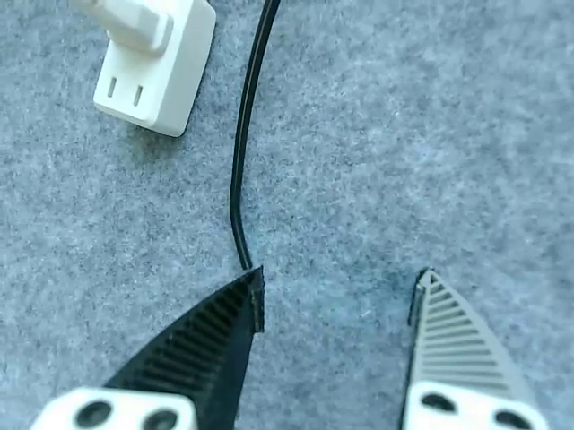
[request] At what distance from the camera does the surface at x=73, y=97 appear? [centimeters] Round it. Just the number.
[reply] 15
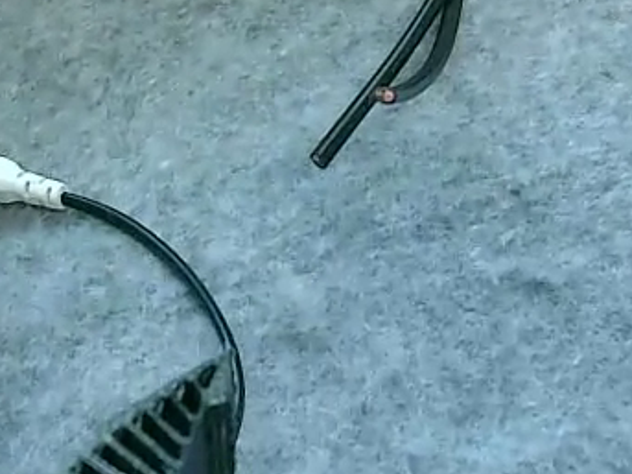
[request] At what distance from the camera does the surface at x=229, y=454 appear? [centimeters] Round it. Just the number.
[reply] 12
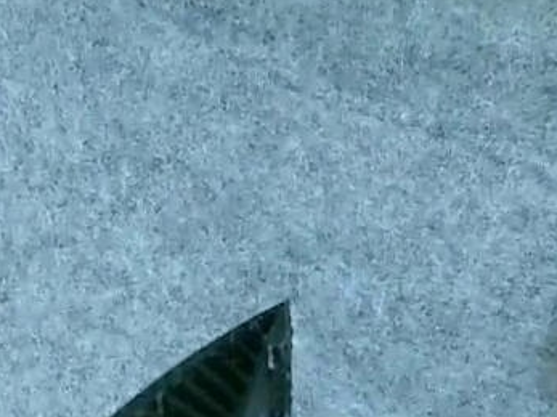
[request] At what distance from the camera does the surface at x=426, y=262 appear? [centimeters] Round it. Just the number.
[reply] 20
